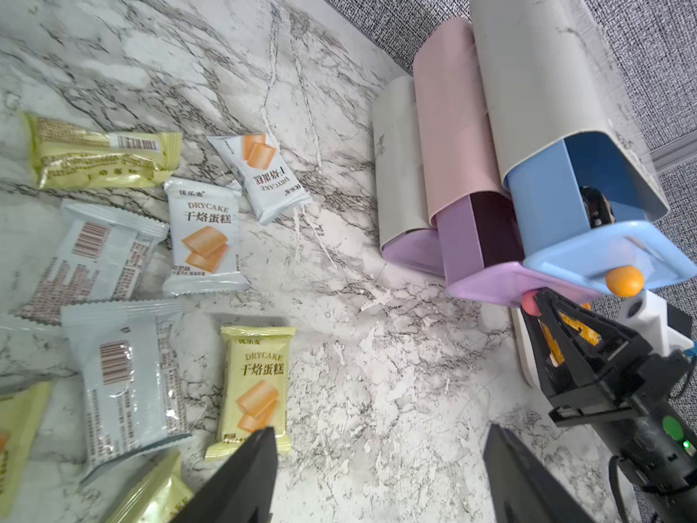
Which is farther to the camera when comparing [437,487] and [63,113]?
[437,487]

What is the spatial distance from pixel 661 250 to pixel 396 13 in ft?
1.58

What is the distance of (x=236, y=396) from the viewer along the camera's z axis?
0.699ft

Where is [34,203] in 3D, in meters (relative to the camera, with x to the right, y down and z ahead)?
(-0.184, -0.032, 0.205)

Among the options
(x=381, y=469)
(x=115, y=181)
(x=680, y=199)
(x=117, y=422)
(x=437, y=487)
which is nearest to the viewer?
(x=117, y=422)

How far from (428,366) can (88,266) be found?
0.965 ft

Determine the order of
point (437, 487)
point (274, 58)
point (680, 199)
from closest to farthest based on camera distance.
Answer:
point (437, 487), point (274, 58), point (680, 199)

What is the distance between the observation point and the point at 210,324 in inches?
9.20

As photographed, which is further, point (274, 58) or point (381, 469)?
point (274, 58)

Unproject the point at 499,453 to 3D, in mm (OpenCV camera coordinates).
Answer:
(41, 48, 80)

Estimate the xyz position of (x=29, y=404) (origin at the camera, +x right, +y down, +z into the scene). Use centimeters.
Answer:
(-15.4, 6.5, 16.7)

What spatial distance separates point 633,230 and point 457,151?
13.6 centimetres

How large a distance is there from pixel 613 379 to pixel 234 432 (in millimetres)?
266

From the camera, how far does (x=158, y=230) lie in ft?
0.75

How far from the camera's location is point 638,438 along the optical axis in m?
0.21

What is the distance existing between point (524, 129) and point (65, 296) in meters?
0.30

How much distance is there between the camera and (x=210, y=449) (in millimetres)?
202

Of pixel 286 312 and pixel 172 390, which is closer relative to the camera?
pixel 172 390

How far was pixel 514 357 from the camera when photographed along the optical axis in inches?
17.02

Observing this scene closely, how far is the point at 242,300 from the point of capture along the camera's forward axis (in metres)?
0.25

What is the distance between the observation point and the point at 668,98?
1.845 ft

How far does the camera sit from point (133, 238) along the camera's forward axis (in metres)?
0.21
